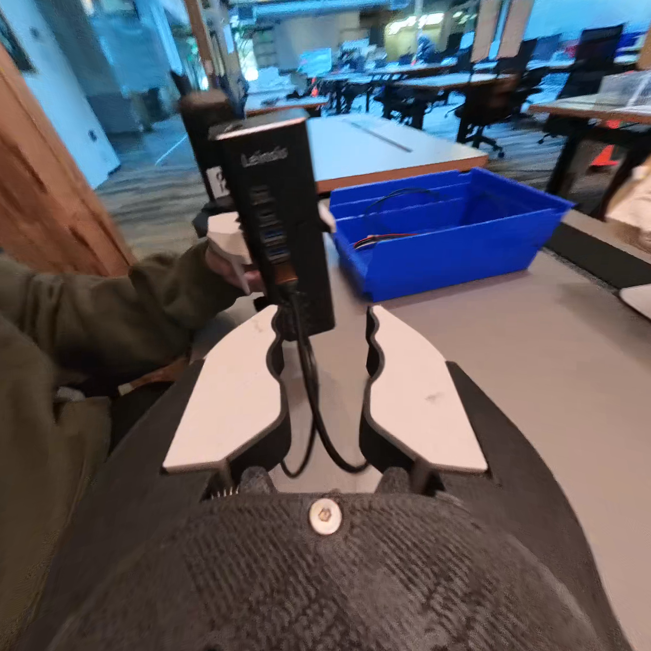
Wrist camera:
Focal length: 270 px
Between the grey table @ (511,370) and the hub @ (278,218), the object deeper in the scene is the grey table.
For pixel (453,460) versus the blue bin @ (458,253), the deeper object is the blue bin @ (458,253).
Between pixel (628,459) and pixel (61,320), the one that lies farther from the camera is pixel (61,320).
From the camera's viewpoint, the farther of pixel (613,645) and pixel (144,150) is pixel (144,150).
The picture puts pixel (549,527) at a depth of 5.2 centimeters.
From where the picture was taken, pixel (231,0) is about 488.9 centimeters away.
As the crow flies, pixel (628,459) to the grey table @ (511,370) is 10.9 centimeters.
